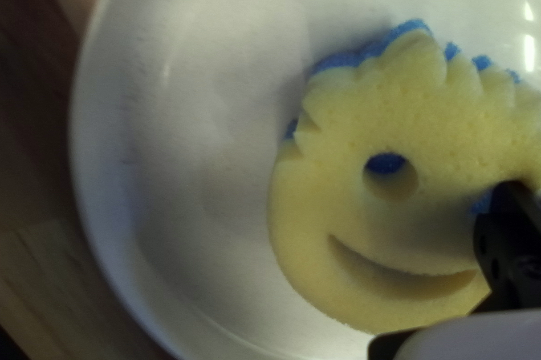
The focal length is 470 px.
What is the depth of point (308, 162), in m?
0.148
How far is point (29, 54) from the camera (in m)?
0.149
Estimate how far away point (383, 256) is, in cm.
16.3
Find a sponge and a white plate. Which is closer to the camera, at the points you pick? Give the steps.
Sponge: at (414, 123), depth ≈ 13.8 cm
White plate: at (173, 230), depth ≈ 18.8 cm
Comparison: 13.8 < 18.8
Closer to the camera: sponge
